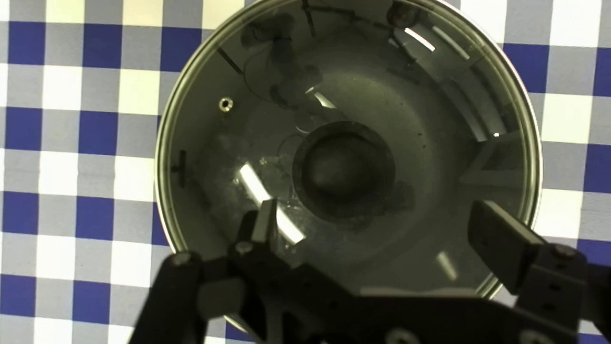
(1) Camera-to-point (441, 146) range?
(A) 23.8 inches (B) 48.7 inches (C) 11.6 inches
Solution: (C)
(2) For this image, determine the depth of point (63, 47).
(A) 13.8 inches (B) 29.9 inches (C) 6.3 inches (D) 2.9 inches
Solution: (A)
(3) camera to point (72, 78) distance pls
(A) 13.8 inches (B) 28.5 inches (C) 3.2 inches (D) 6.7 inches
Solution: (A)
